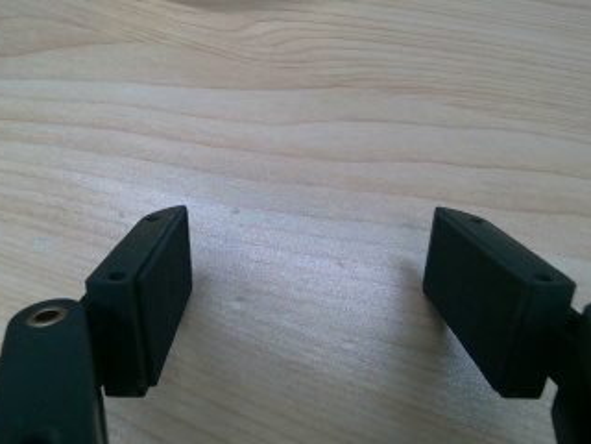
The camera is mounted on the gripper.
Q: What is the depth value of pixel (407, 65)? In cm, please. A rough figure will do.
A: 15 centimeters
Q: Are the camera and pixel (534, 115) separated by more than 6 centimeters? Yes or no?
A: Yes
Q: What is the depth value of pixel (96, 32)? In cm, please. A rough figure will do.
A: 15 centimeters
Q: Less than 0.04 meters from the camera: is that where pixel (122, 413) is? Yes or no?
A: No
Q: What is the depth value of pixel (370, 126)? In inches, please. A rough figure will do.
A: 5 inches
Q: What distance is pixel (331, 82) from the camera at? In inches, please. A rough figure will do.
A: 6 inches
